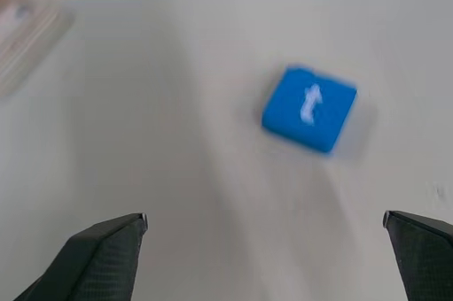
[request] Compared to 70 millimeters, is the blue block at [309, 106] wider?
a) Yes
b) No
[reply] b)
